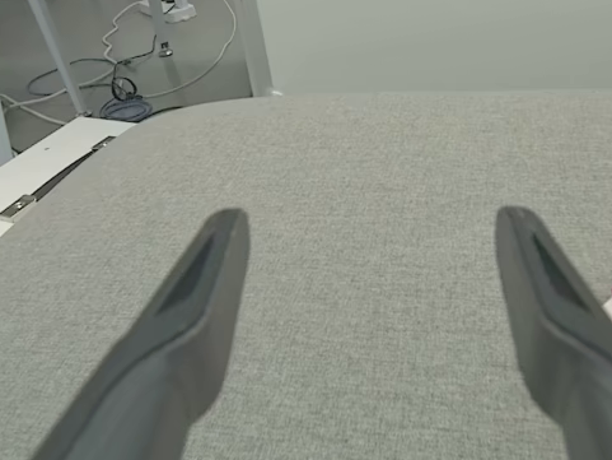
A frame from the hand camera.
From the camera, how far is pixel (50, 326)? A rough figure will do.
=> 0.32 m.
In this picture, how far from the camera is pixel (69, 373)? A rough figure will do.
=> 0.29 m.
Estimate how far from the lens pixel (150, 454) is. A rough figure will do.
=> 0.07 m.
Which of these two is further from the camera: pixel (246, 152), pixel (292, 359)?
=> Pixel (246, 152).
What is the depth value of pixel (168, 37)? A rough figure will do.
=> 1.79 m.
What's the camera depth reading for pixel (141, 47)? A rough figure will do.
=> 1.76 m.
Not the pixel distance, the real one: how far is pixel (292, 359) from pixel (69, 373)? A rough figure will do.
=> 0.10 m.
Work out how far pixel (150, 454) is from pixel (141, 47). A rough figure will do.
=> 1.83 m.
